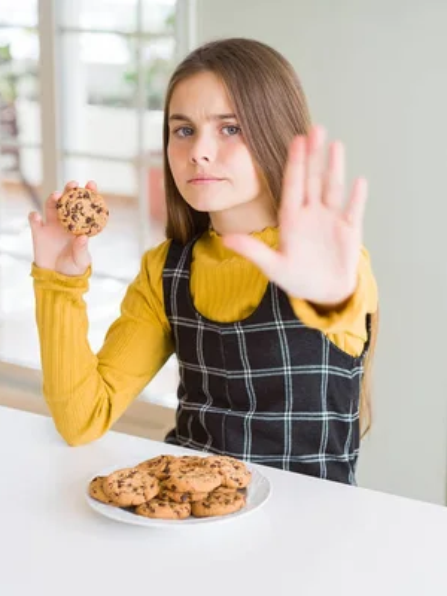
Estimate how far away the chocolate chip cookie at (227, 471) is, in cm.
135.3
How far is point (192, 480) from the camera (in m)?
1.318
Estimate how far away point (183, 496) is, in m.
1.310
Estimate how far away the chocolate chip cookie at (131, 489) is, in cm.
131.0
